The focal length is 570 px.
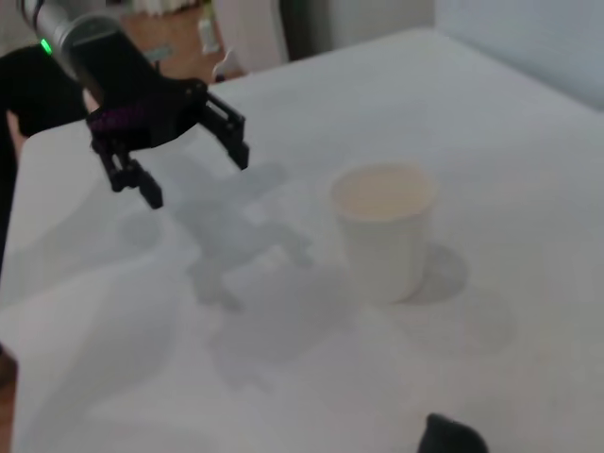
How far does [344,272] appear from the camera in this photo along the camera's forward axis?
45.6cm

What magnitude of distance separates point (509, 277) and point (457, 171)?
0.155 metres

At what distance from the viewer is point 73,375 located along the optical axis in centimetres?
40.6

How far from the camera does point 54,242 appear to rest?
1.792 ft

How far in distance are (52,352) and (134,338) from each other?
6.1cm

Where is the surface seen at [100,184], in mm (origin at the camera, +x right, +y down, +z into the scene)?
(-225, -47, 623)

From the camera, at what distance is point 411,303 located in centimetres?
41.8

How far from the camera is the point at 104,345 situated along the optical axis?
42.5 centimetres

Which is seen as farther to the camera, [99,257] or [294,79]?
[294,79]

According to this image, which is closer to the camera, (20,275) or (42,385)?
(42,385)

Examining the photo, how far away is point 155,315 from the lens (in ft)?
1.457

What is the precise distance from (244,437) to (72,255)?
272 millimetres

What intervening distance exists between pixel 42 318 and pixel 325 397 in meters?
0.245

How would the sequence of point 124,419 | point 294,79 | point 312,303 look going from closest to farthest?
1. point 124,419
2. point 312,303
3. point 294,79

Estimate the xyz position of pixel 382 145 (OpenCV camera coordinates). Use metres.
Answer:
(0.079, -0.088, 0.610)

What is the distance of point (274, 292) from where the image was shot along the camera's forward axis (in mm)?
449

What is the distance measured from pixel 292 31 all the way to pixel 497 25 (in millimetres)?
1277

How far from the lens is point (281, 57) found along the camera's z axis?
185.2cm

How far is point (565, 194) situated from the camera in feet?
1.630

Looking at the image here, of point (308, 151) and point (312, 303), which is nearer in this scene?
point (312, 303)

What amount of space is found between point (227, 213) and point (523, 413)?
317 millimetres

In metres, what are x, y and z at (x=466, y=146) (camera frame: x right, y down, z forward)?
(0.161, -0.083, 0.584)

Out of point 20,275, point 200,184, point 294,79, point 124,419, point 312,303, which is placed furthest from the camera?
point 294,79
